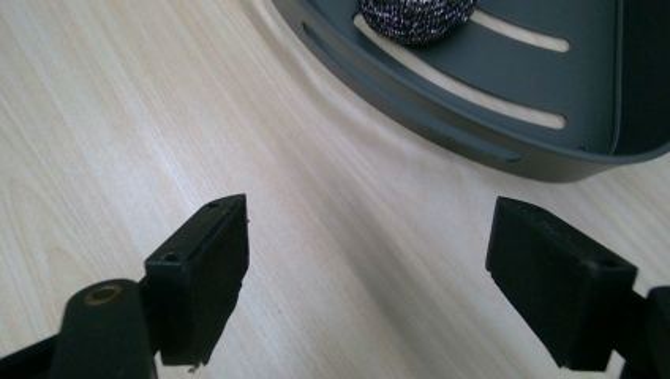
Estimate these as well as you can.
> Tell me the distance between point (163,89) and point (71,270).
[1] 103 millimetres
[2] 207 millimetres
1
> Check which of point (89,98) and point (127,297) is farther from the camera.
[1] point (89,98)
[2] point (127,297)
1
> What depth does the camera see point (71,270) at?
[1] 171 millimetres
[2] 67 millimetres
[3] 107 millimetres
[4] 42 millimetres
1
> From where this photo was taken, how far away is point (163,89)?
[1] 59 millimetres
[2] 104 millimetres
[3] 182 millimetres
3
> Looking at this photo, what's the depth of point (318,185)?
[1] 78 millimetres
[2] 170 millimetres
2
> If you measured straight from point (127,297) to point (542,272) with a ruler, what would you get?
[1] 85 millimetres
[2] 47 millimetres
1
